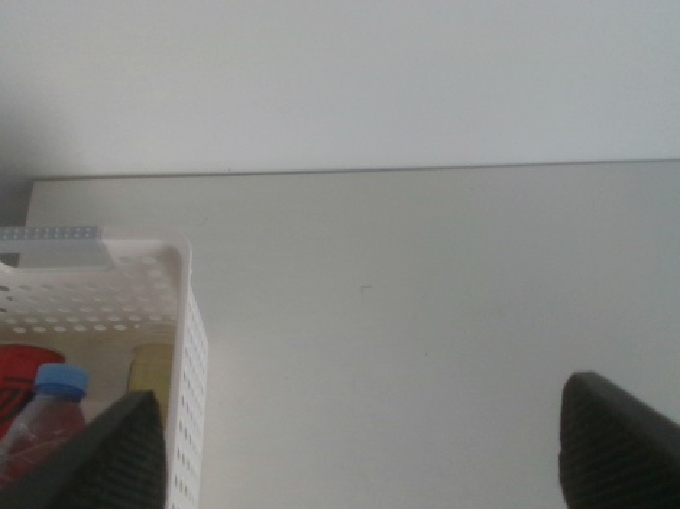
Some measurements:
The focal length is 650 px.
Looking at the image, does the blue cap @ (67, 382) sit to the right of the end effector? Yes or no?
no
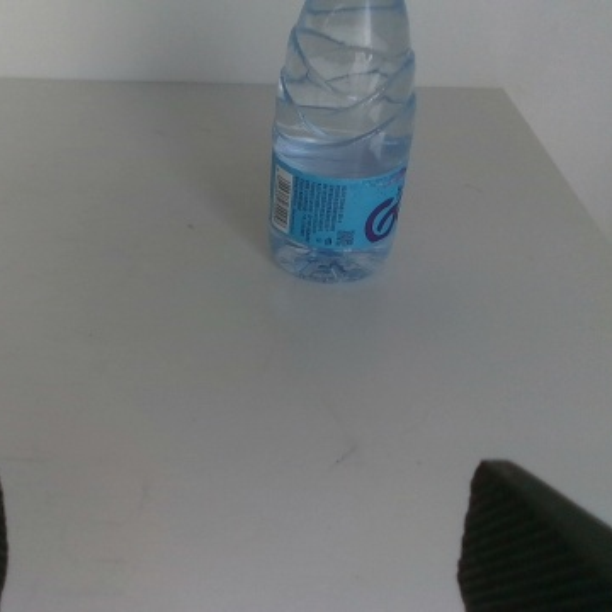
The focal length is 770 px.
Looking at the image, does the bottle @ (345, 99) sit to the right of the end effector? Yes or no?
yes
